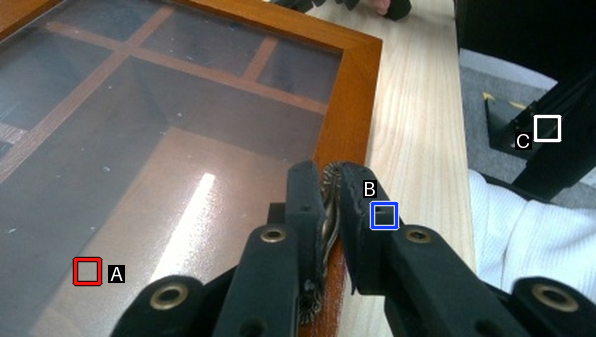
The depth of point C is 124.4 centimetres.
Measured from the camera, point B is 7.5 centimetres away.
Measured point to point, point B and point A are 10.8 centimetres apart.
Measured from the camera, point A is 11.1 centimetres away.
